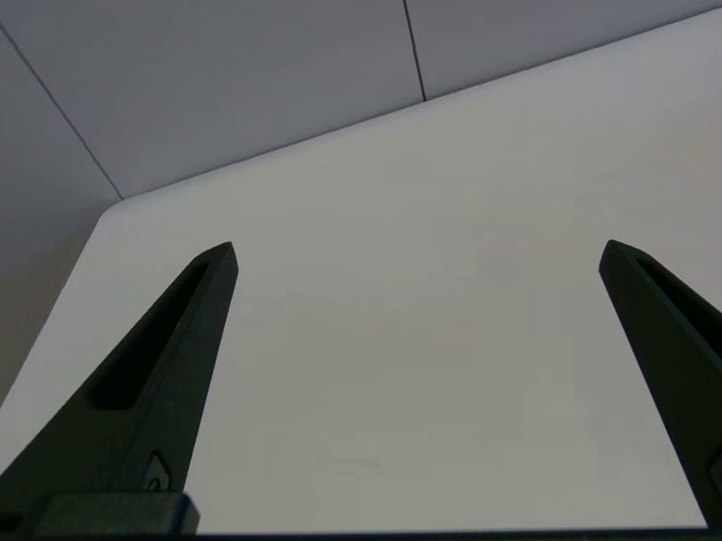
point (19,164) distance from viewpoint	58.9 cm.
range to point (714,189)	34.4 cm.
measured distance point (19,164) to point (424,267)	51.3 cm.
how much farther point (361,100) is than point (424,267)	23.4 cm.
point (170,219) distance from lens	56.2 cm.
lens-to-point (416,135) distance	54.8 cm.
